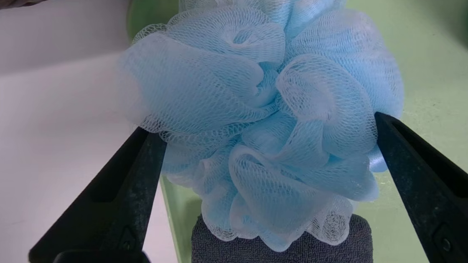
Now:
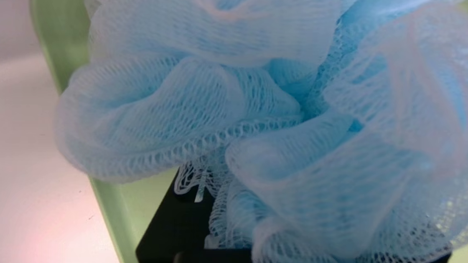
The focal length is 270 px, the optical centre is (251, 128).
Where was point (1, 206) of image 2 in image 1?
[73, 171]
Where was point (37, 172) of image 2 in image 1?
[105, 143]
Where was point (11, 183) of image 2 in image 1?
[83, 152]
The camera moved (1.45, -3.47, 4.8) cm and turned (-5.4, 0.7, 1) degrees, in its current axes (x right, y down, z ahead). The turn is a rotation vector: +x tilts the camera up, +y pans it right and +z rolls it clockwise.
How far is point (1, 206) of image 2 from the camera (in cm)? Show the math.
In image 1: (73, 171)
Lens distortion: small
Corrected for the turn = (73, 171) rotated by (5.4, -0.7, -1) degrees = (71, 149)
Parallax in x = 71 - 1 = 70 px
Pixels from centre = 71 - 251 = -180 px
Depth = (focal length * move right - pixels from centre * move ahead) / parallax = (270 * 1.45 - (-180) * 4.8) / 70 = (391.5 - (-864)) / 70 = 1255.5 / 70 = 17.9 cm
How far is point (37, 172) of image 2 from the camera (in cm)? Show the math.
In image 1: (105, 143)
Lens distortion: small
Corrected for the turn = (105, 143) rotated by (5.4, -0.7, -1) degrees = (101, 120)
Parallax in x = 101 - 37 = 64 px
Pixels from centre = 101 - 251 = -150 px
Depth = (focal length * move right - pixels from centre * move ahead) / parallax = (270 * 1.45 - (-150) * 4.8) / 64 = (391.5 - (-720)) / 64 = 1111.5 / 64 = 17.4 cm
